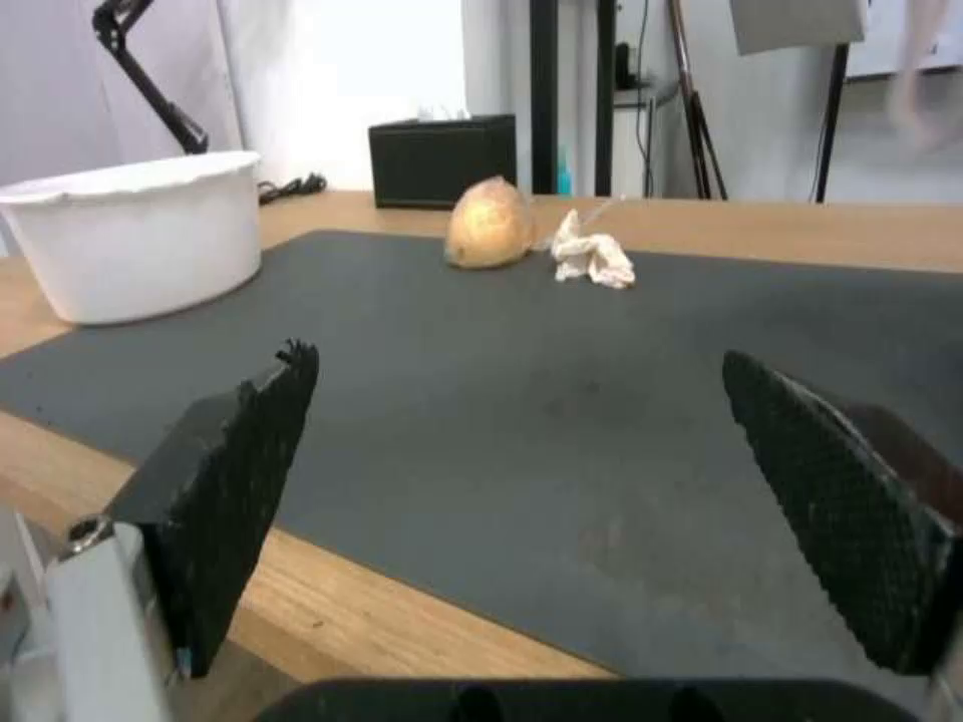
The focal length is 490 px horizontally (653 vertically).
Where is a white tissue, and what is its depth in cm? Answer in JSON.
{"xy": [591, 258], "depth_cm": 45.6}
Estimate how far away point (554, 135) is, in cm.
91.0
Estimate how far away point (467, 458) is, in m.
0.26
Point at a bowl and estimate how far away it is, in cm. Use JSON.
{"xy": [136, 231], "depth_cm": 41.6}
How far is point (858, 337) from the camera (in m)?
0.33
